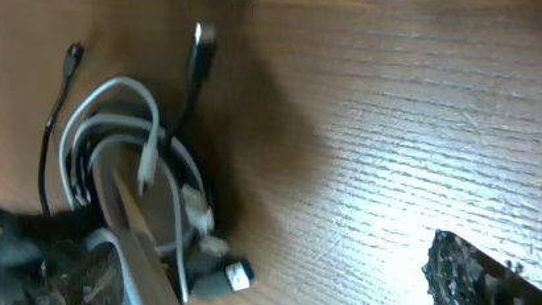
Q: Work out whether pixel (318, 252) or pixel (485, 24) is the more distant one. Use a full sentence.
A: Comparing pixel (318, 252) with pixel (485, 24), the object at greater depth is pixel (318, 252).
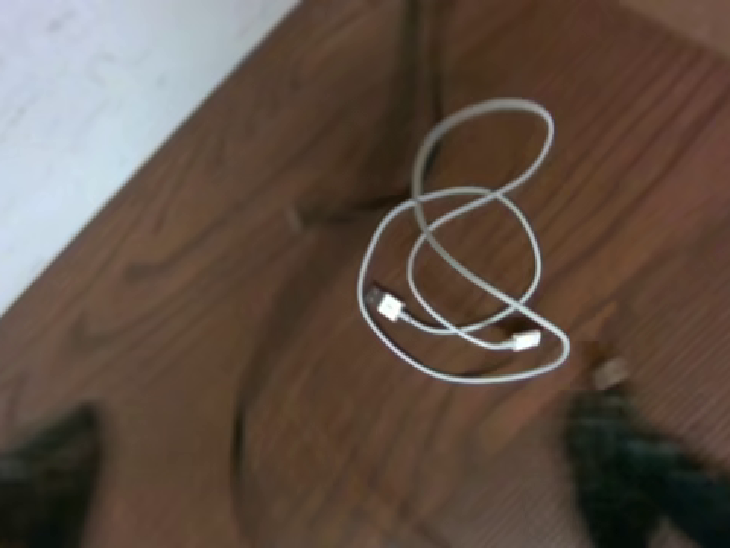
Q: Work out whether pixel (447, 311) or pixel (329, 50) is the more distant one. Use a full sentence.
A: Comparing pixel (447, 311) with pixel (329, 50), the object at greater depth is pixel (329, 50).
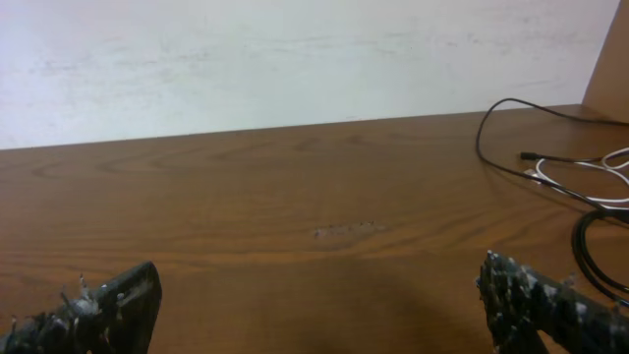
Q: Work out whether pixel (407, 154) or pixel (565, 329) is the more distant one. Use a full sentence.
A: Comparing pixel (407, 154) with pixel (565, 329), the object at greater depth is pixel (407, 154).
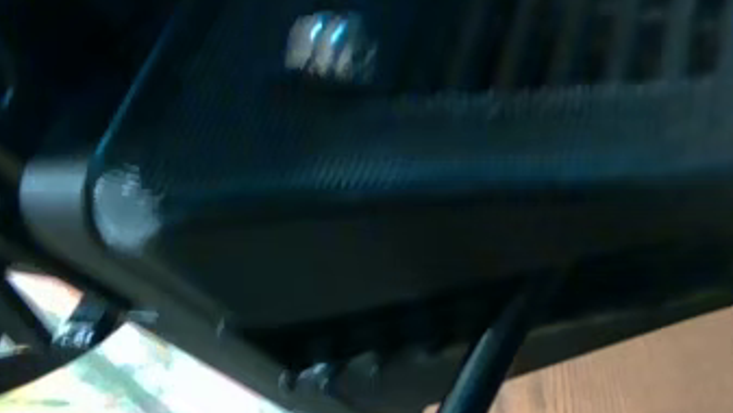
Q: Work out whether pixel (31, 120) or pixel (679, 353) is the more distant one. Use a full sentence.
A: Comparing pixel (31, 120) with pixel (679, 353), the object at greater depth is pixel (679, 353).
